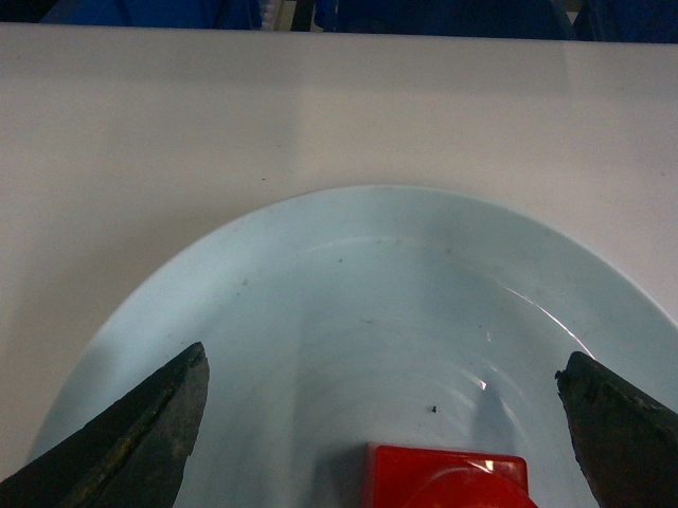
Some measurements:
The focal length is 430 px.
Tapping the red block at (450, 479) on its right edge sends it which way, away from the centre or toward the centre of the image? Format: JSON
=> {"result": "toward the centre"}
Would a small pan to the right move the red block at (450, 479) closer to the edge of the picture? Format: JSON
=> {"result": "no"}
